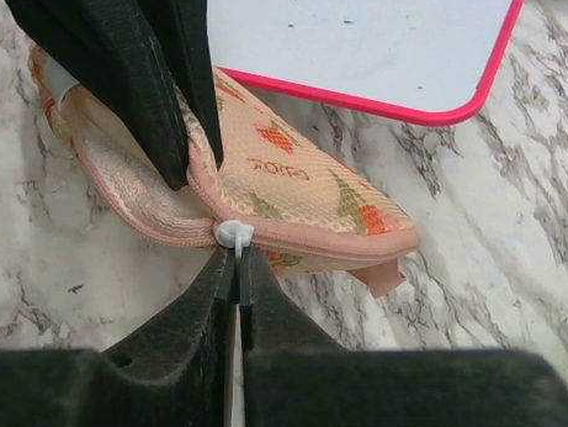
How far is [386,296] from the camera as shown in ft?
1.287

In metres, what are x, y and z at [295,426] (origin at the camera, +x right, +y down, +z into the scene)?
(0.001, 0.012, 0.031)

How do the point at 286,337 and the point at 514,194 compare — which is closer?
the point at 286,337

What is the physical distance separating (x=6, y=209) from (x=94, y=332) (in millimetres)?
97

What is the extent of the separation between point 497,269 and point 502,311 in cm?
3.4

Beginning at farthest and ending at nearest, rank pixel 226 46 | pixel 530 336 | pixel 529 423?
1. pixel 530 336
2. pixel 226 46
3. pixel 529 423

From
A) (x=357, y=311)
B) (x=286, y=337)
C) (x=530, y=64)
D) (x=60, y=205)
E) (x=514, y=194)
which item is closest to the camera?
(x=286, y=337)

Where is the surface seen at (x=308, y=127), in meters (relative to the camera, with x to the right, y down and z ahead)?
(0.019, -0.070, 0.433)

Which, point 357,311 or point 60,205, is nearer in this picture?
point 60,205

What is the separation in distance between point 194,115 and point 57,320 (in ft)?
0.725

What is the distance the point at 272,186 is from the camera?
16.7 cm

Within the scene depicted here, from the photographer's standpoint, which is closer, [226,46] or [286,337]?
[286,337]

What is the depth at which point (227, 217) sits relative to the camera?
14.5 centimetres

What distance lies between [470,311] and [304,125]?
192 millimetres

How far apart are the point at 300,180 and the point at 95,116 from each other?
6.7 cm

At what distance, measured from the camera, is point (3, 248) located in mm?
320

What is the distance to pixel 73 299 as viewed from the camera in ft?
1.055

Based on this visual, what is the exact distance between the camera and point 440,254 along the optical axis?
423mm

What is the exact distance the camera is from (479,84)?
0.266 m

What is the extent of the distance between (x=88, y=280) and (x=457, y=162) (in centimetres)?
31.8

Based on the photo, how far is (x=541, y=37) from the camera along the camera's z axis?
58.6cm

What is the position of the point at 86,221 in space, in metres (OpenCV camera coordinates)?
(-0.129, 0.005, 0.343)

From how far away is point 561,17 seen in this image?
61.6 cm
